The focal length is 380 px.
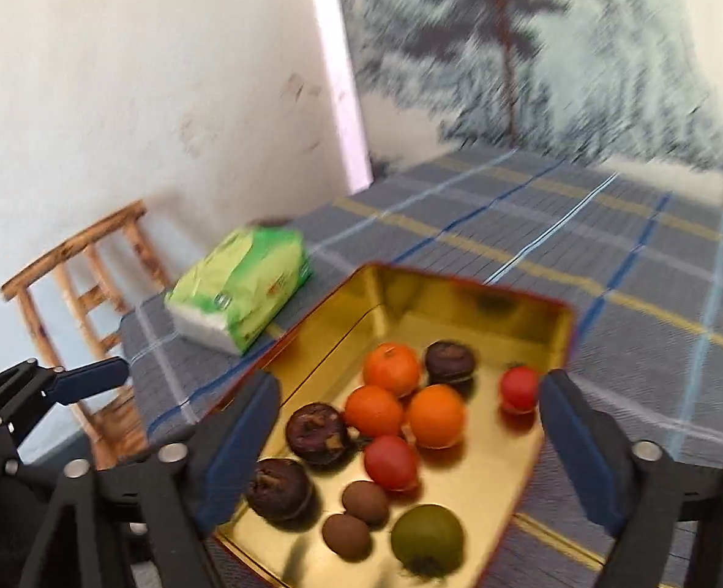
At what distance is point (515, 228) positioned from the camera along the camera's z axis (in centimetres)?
41.9

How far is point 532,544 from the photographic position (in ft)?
0.511

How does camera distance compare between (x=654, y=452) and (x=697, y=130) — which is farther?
(x=697, y=130)

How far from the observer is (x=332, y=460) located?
0.738ft

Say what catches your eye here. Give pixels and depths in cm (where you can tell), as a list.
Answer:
- gold tin tray (497,310): 27.1 cm
- green fruit (428,533): 15.0 cm
- wooden chair (77,309)
- green tissue pack (240,288): 32.9 cm

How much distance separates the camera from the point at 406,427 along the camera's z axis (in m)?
0.236

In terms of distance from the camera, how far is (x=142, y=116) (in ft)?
2.432

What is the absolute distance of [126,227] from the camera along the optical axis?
0.707 m

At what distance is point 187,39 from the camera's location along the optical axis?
0.715 meters

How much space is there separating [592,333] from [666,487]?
0.251 metres

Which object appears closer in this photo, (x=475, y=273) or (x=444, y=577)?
(x=444, y=577)

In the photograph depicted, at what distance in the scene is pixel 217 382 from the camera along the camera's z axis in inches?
11.99

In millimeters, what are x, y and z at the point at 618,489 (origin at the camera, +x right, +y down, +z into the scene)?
(49, 40, 55)

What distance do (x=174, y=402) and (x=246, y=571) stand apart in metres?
0.165

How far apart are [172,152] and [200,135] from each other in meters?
0.086

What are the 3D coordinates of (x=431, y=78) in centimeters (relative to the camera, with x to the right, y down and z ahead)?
(15.4, -50.9, 77.8)

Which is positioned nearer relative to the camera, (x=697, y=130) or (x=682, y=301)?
(x=682, y=301)

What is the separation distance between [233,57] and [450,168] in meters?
0.672
